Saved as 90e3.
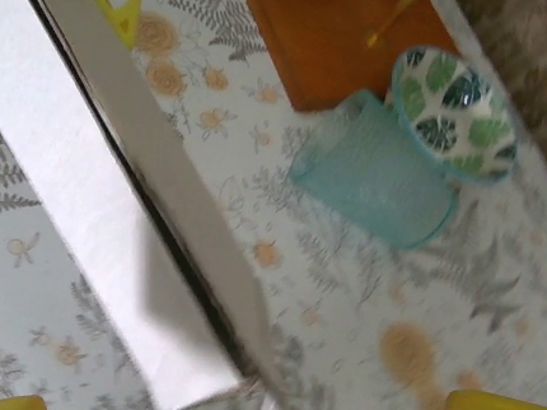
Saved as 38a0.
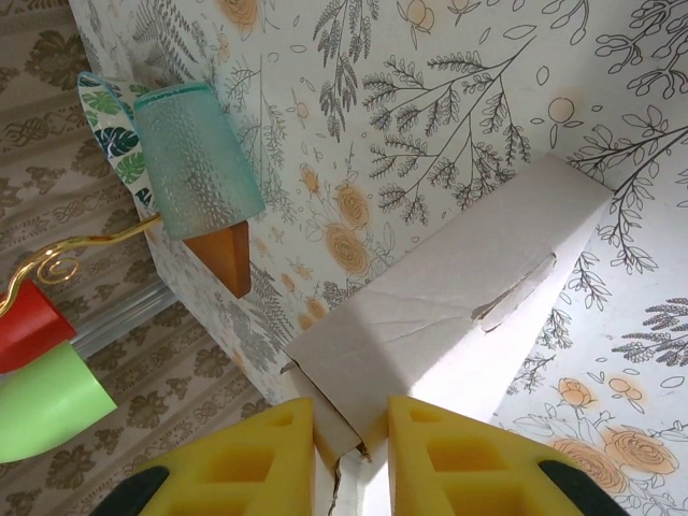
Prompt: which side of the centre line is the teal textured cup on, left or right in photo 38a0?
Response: Left

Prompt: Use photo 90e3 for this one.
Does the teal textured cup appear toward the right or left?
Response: Right

